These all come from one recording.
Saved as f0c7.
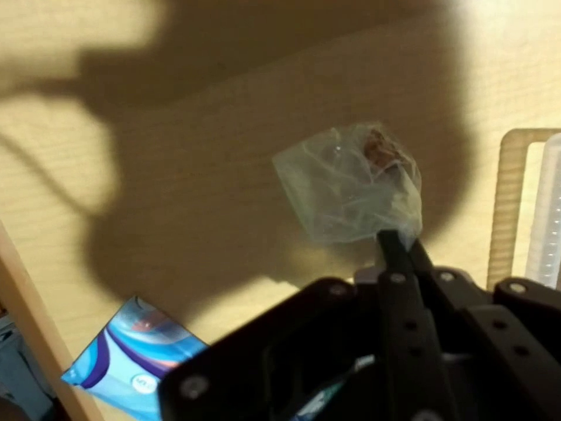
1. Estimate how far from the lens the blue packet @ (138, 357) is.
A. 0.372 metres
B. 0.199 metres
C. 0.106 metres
A
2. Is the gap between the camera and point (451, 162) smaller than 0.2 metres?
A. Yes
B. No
B
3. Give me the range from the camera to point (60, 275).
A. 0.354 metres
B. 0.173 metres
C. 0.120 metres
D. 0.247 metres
A
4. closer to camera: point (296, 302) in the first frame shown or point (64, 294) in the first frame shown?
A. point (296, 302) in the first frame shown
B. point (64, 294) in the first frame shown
A
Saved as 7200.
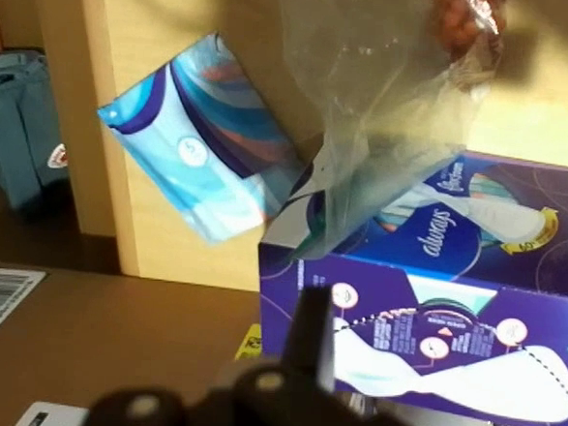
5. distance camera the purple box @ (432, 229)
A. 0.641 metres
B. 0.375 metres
B
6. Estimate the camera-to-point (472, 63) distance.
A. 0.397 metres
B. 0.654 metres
A
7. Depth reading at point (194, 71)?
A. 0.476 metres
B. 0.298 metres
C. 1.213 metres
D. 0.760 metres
A
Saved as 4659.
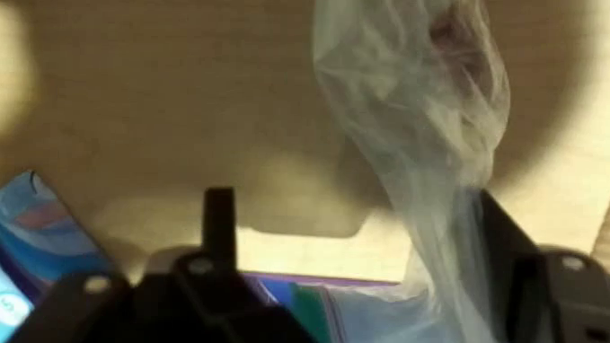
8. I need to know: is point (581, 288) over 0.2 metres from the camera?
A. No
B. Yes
A
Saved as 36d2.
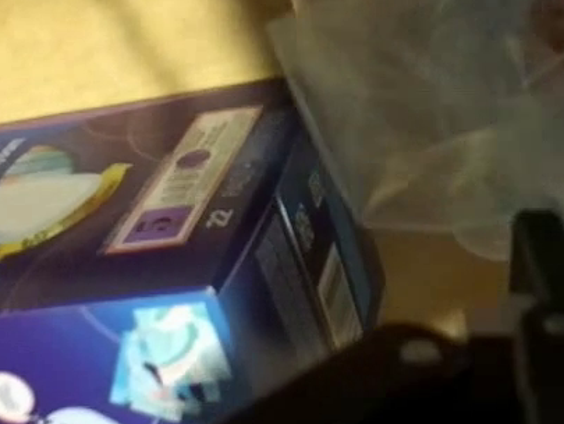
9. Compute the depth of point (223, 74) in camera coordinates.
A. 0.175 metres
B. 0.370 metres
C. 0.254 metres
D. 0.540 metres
B
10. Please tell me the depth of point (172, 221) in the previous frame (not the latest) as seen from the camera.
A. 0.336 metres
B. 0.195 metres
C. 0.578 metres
A
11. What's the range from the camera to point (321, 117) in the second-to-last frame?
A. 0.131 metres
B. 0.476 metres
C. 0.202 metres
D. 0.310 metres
D
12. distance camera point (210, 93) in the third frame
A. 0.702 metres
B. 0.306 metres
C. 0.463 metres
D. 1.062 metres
B
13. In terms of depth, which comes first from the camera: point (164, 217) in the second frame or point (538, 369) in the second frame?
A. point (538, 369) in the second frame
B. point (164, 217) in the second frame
A
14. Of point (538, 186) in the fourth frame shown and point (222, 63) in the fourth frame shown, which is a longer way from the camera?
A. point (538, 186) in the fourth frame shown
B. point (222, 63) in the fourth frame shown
B
